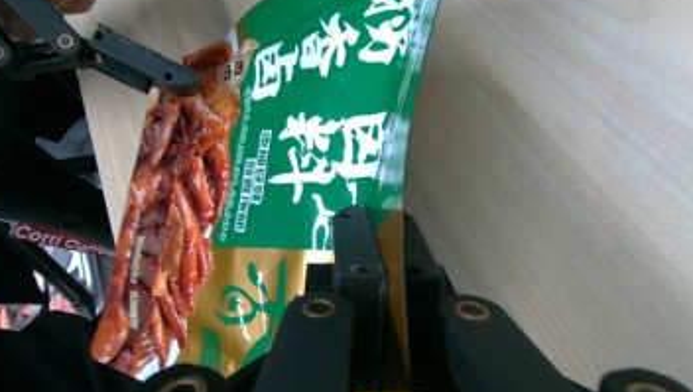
If I'm looking through this camera, how far away is the foil at (304, 97)? (in inches) Roughly is fine. Reply in plain English.
Close to 6in.
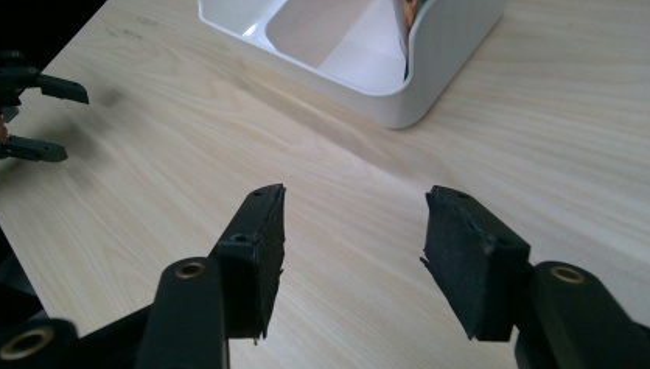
If I'm looking through this camera, how far away is point (535, 172)? (in inches) Roughly is fine. Reply in plain English.
Close to 8in.
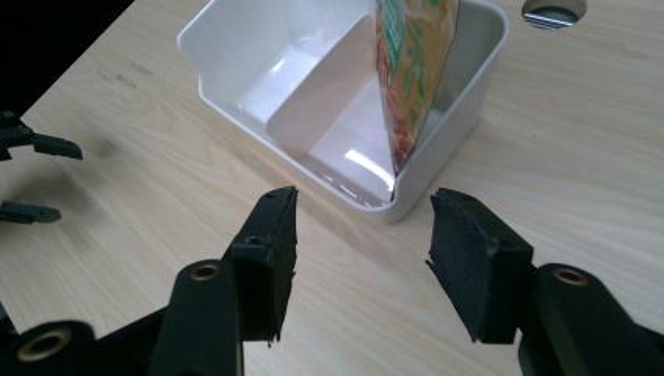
If I'm looking through this camera, how far away is point (476, 22)? (in inches) Roughly is fine. Reply in plain English.
Close to 9in.
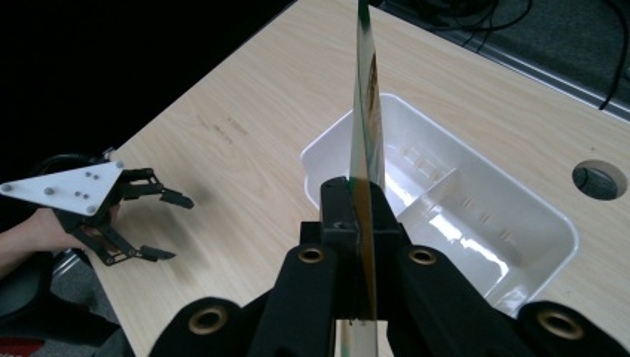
If I'm looking through this camera, how far away is point (110, 208)? (in inches) Roughly is fine. Reply in plain English.
Close to 14in.
